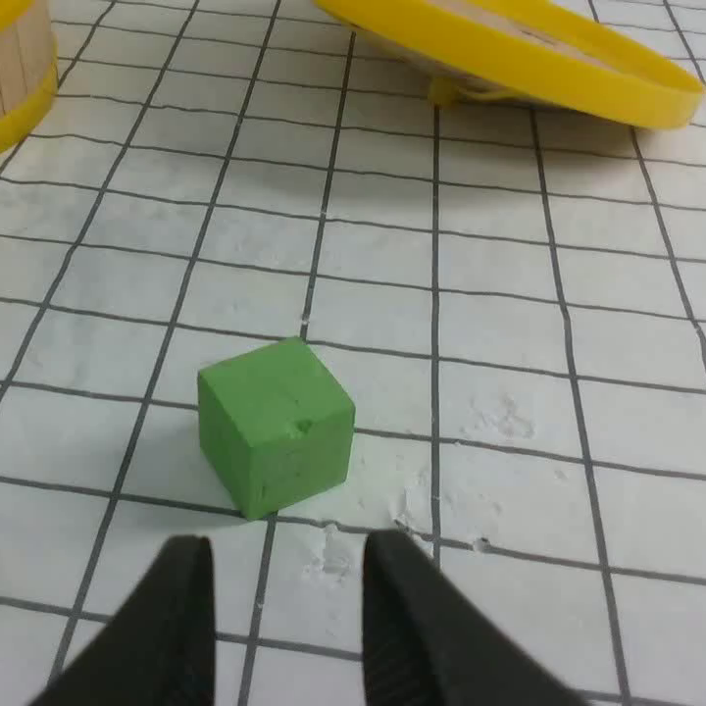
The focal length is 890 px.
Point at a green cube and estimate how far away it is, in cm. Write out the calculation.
Pixel: (273, 400)
Opposite edges: (247, 353), (306, 496)
Size in pixels = sqrt((306 - 247)**2 + (496 - 353)**2) = 155 px
True size ~ 4.6 cm
Depth = focal length * true size / size in pixels = 890 * 4.6 / 155 = 26.4 cm
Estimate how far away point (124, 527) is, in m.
0.26
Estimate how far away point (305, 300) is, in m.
0.34
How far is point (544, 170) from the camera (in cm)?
41.0
